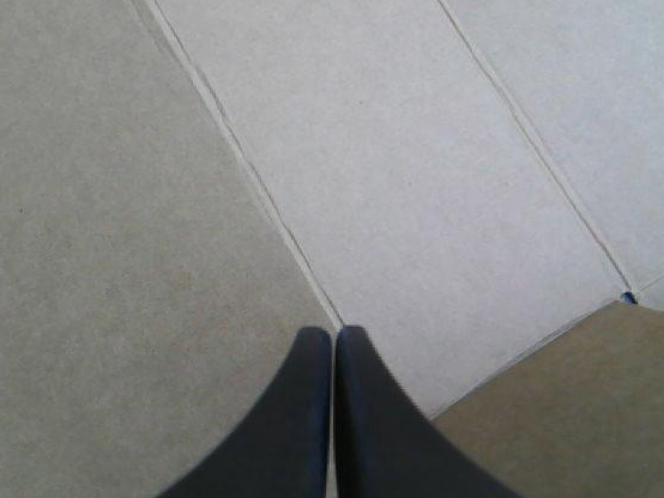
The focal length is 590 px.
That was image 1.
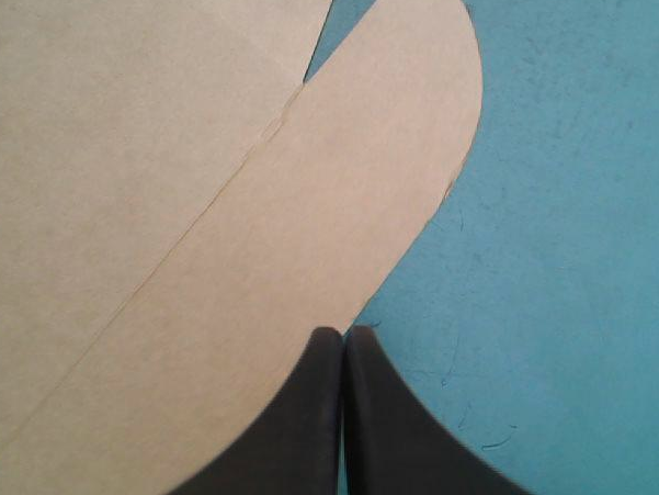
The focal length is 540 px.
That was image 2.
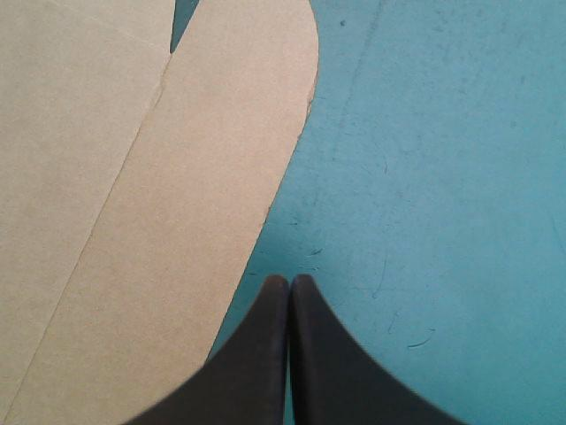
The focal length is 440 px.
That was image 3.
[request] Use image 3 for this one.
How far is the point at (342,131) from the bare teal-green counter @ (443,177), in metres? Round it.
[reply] I get 0.07 m.
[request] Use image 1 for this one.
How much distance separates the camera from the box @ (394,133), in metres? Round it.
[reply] About 0.23 m.
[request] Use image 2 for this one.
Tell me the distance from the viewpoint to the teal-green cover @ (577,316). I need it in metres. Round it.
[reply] The teal-green cover @ (577,316) sits about 0.29 m away.
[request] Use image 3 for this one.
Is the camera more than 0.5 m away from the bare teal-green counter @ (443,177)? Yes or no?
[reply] no
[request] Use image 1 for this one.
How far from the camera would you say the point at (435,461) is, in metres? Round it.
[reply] About 0.08 m from the camera.
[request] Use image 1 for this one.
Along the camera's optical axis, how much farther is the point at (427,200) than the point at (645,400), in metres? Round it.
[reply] 0.06 m farther.
